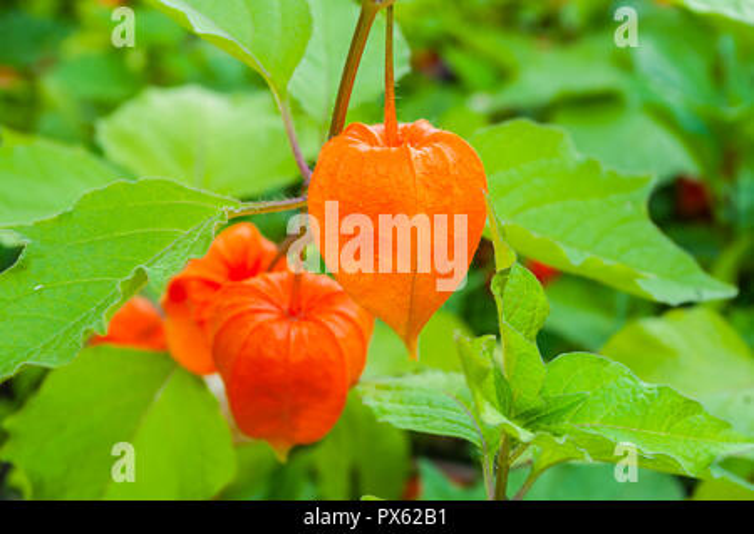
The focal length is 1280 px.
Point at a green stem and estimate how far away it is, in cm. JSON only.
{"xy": [267, 206], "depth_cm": 31.1}
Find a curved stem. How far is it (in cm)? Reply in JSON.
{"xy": [391, 84], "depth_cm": 29.0}
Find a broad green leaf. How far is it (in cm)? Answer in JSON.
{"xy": [583, 215], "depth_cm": 35.1}
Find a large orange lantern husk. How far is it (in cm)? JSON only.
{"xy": [397, 193], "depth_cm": 27.3}
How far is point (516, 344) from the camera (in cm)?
28.9
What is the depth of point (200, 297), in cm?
35.5
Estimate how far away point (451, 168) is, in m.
0.277
